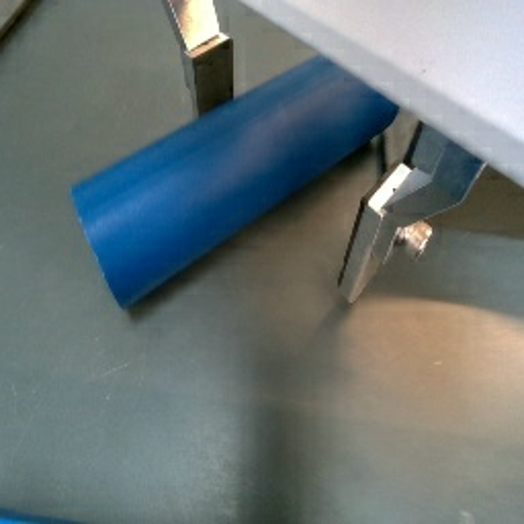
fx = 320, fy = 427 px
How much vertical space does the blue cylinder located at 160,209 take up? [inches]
Approx. 1.5 inches
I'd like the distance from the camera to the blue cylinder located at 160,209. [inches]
Approx. 4.6 inches
